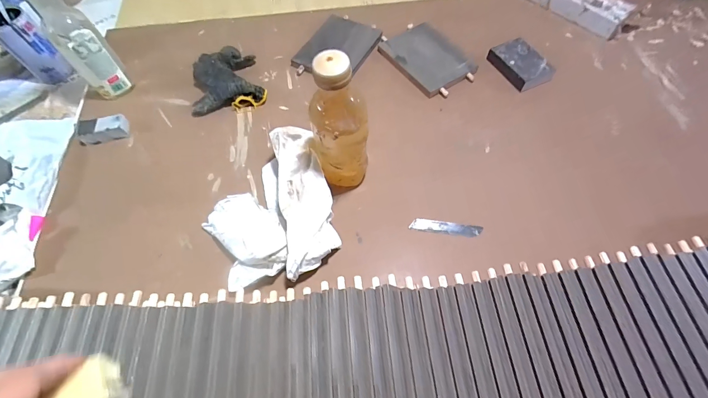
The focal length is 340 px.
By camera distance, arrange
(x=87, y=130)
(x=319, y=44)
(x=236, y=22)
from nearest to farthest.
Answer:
(x=87, y=130) → (x=319, y=44) → (x=236, y=22)

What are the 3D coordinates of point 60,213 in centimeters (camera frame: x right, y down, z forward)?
(-44.1, 2.2, 51.1)

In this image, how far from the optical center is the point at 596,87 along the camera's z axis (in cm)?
66.0

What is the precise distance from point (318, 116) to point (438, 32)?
41.9cm

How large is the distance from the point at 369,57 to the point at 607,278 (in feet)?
1.703

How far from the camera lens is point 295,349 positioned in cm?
31.8

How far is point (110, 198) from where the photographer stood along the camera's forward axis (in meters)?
0.520

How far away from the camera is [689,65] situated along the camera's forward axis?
26.38 inches

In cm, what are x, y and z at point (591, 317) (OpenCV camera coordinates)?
(23.0, 11.5, 33.0)

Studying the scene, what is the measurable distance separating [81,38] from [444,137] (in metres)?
0.585

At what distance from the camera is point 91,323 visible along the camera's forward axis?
0.333m

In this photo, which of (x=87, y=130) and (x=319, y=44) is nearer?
(x=87, y=130)

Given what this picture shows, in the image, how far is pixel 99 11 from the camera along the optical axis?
76.7 centimetres

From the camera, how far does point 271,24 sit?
2.354 ft

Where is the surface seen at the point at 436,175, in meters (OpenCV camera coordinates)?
(0.133, -0.038, 0.552)

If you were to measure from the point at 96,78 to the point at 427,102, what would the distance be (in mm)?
566

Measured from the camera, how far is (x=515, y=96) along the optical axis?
0.610 metres

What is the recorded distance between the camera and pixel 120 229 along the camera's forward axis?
49.4 centimetres

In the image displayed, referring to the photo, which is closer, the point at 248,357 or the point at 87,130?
the point at 248,357

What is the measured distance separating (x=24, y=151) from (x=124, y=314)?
1.513 feet

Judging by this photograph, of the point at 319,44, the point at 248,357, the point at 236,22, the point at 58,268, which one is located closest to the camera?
the point at 248,357

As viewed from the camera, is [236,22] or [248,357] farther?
[236,22]

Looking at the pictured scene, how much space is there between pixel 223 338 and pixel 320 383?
0.335 ft
